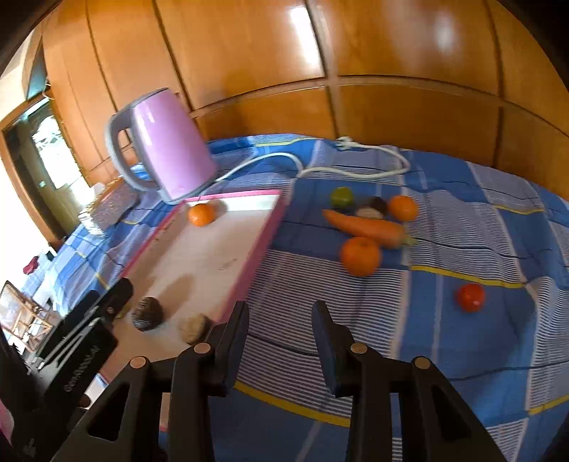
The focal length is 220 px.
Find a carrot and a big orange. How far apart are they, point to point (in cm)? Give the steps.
Carrot: at (390, 235), depth ≈ 21.1 cm
Big orange: at (360, 254), depth ≈ 19.5 cm
Offset across the image ≈ 4.6 cm
Depth offset = 21.1 - 19.5 = 1.6 cm
Distance = √(offset across the image² + depth offset²) = √(4.6² + 1.6²) = 4.9 cm
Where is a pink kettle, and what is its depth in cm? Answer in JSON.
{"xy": [173, 151], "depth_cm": 35.5}
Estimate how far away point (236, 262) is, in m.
0.253
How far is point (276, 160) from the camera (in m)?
0.443
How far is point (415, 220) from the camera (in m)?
0.243
